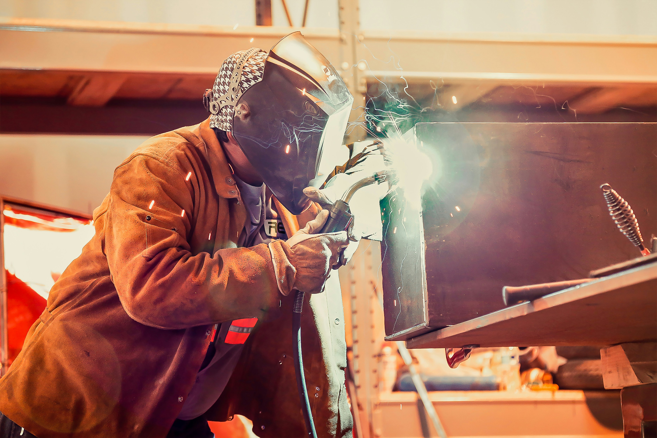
1. Where along the depth axis is the welding helmet at (x=281, y=112), counting from the camera? Roughly is fine.
Approximately 46 in.
2. How much distance separates the camera from the jacket collar? Roughly is fine.
47 in or so.
3. Which one's further back, the point at (x=481, y=358) or the point at (x=489, y=165)?
My answer is the point at (x=481, y=358).
